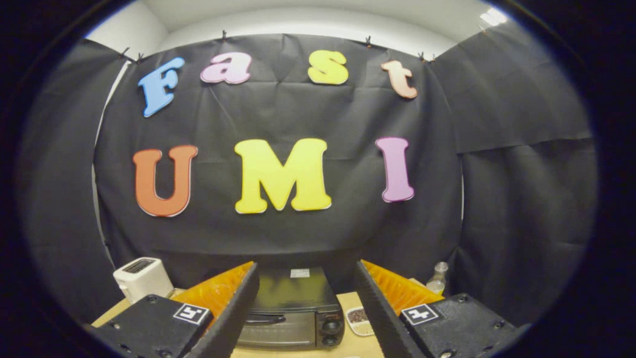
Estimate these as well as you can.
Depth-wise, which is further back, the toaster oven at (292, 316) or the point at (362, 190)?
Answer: The point at (362, 190).
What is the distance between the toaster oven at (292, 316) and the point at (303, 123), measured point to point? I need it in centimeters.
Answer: About 71.6cm.
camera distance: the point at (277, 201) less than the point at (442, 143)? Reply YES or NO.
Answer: YES.
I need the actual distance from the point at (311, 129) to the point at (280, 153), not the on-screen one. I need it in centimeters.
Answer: About 16.4cm.
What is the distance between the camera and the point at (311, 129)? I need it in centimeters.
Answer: About 75.7cm.
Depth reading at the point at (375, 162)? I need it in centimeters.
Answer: About 76.7cm.
